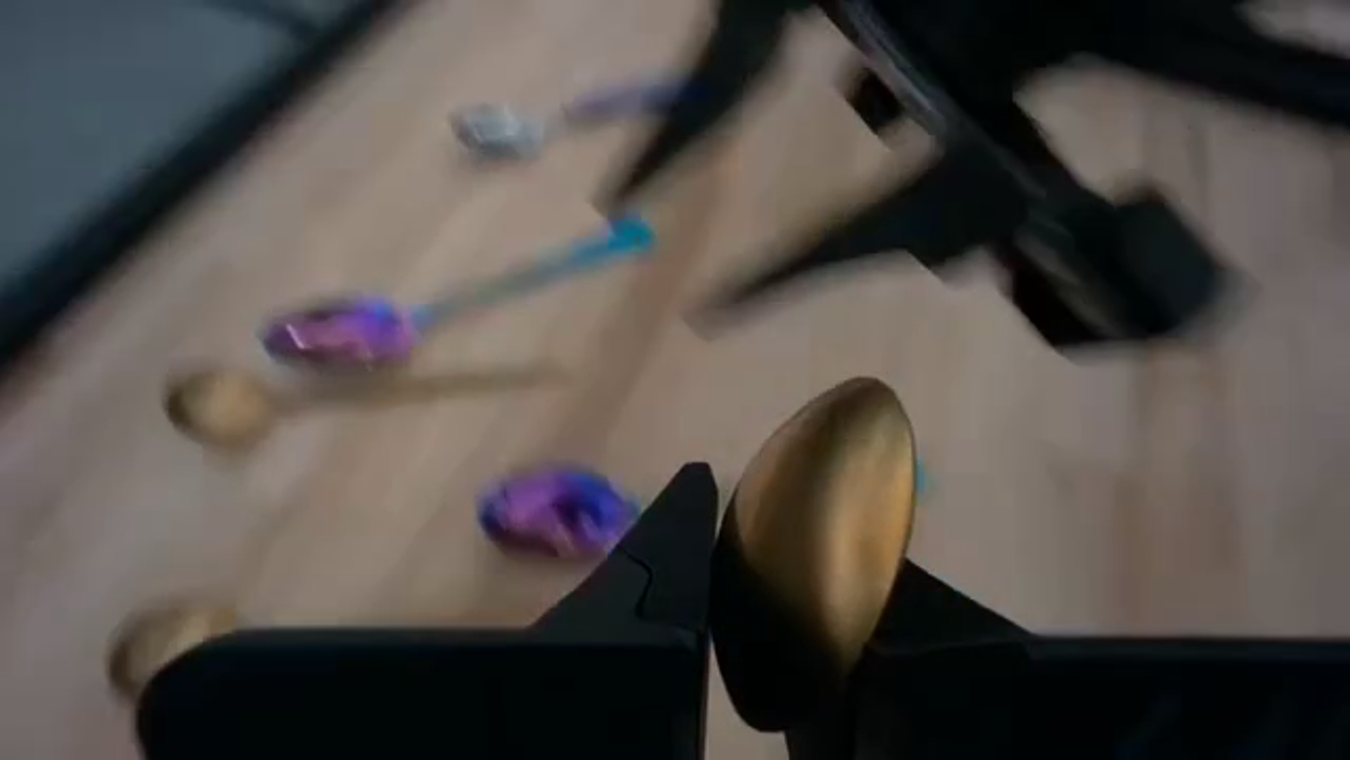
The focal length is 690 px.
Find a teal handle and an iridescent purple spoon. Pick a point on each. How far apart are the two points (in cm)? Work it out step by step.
Teal handle: pixel (625, 241), depth ~ 39.2 cm
Iridescent purple spoon: pixel (349, 334), depth ~ 32.3 cm
Gap across the image ~ 13.9 cm
Depth gap = 39.2 - 32.3 = 6.9 cm
Straight-line distance = sqrt(gap across the image**2 + depth gap**2) = sqrt(13.9**2 + 6.9**2) = 15.5 cm
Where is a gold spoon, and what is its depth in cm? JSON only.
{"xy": [813, 539], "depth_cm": 7.0}
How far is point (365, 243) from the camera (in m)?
0.377
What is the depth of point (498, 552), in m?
0.296
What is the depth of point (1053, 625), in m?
0.298
